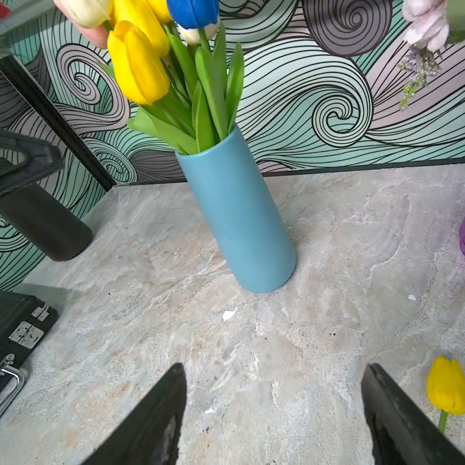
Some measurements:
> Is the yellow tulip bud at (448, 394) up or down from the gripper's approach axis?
You'd move down.
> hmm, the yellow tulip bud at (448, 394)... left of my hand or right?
Right, as far as I can tell.
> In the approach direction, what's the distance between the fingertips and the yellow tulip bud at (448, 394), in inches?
3.6 inches along the approach axis.
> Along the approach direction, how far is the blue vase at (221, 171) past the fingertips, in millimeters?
197 millimeters along the approach axis.
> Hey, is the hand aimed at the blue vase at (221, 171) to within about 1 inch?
No.
